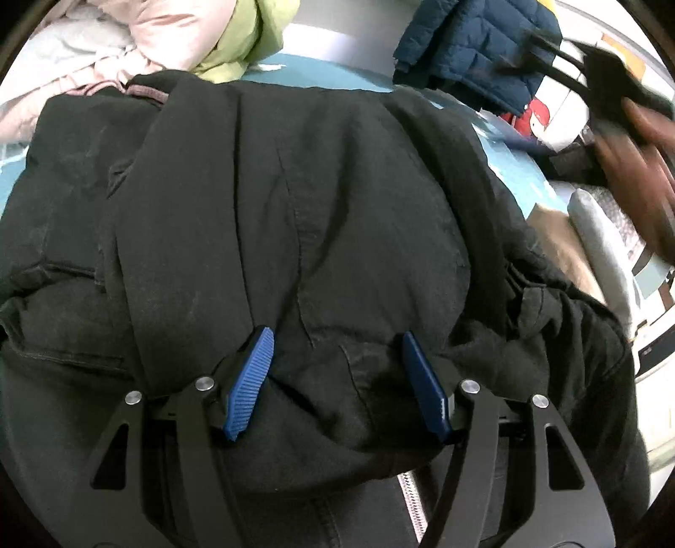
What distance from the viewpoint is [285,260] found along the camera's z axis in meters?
0.120

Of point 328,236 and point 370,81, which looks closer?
point 328,236

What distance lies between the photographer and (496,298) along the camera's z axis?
132 mm

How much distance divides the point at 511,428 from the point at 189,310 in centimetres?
12.5

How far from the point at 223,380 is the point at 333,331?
0.054m

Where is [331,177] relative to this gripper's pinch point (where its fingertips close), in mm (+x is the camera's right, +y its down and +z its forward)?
(-4, -85, 2)

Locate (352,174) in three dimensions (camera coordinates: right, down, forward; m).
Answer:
(0.007, -0.052, 0.130)

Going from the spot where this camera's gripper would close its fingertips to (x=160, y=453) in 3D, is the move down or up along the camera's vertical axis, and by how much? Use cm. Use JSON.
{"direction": "down", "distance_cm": 1.8}

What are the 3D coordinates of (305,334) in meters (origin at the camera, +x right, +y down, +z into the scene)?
(-0.015, 0.028, 0.112)

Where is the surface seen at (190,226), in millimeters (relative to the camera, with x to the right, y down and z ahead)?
(-67, -20, 102)

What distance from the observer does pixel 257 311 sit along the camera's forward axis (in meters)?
0.108

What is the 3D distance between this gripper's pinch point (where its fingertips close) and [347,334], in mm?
21

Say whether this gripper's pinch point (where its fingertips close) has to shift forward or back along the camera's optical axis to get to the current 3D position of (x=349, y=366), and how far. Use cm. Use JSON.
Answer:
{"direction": "back", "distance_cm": 2.5}

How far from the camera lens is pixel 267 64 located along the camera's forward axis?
52.7cm

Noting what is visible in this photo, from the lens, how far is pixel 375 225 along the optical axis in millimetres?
125

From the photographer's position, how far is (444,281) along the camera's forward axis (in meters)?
0.127

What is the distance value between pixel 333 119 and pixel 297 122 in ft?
0.075

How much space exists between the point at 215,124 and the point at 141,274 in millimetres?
93

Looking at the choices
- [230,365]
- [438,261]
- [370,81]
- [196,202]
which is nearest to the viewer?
[230,365]

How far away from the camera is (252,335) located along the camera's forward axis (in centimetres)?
9.9

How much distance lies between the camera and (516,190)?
505mm

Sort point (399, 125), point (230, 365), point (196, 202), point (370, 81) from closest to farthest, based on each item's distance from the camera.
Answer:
point (230, 365)
point (196, 202)
point (399, 125)
point (370, 81)

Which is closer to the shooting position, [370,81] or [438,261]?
[438,261]

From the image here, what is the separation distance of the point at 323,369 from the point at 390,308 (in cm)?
4.1

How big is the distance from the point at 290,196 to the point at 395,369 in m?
0.098

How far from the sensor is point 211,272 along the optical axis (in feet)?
0.337

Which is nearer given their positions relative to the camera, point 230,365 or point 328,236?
point 230,365
